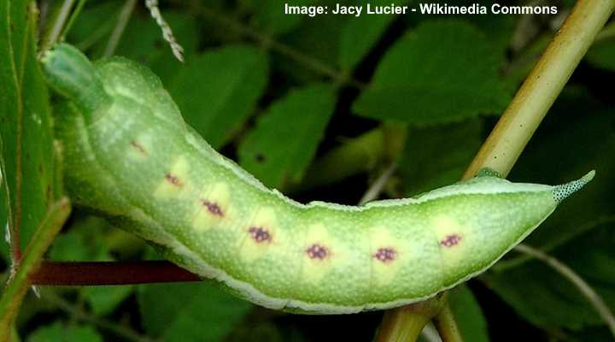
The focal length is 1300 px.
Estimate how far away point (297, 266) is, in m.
0.143
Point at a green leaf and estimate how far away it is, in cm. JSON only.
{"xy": [436, 77], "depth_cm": 19.9}
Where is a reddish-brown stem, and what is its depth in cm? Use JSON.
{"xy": [108, 274], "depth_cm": 14.1}
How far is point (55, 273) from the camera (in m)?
0.139
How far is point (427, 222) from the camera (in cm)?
14.6
